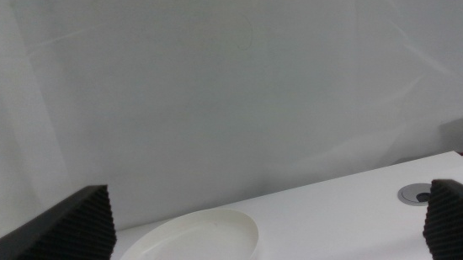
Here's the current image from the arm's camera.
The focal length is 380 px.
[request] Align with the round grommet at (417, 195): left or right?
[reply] Right, judging by the image.
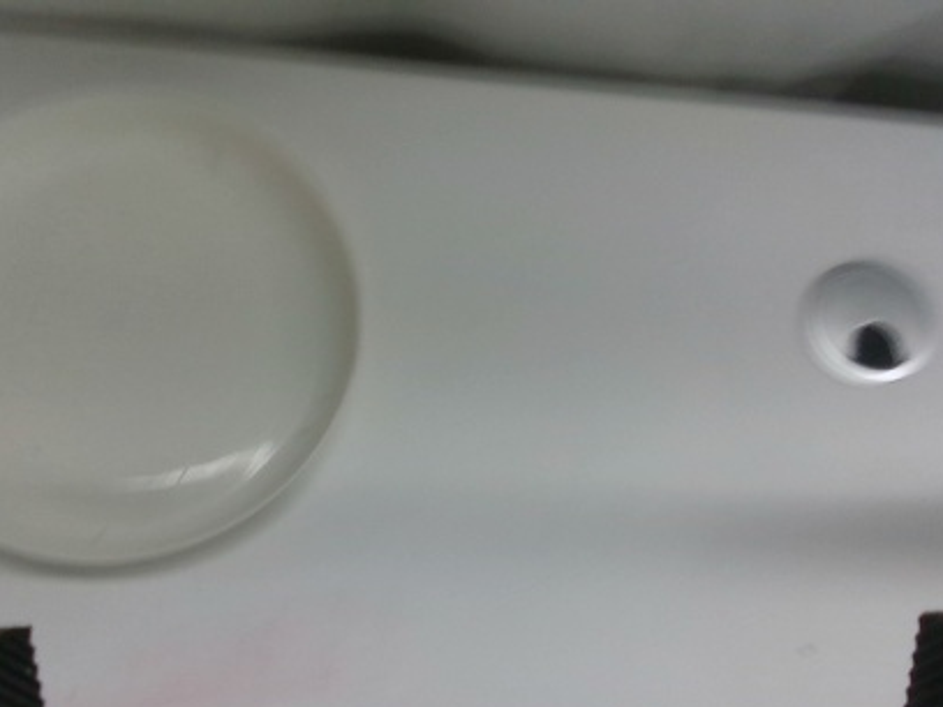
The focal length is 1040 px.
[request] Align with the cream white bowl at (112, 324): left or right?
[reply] Left, judging by the image.
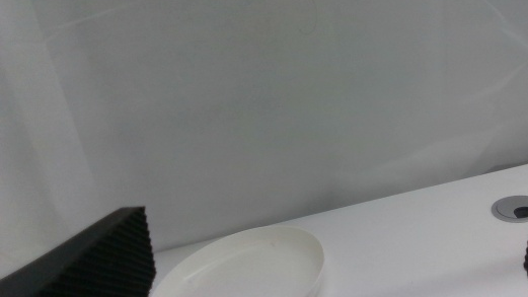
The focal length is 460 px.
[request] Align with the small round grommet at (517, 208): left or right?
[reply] Right, judging by the image.
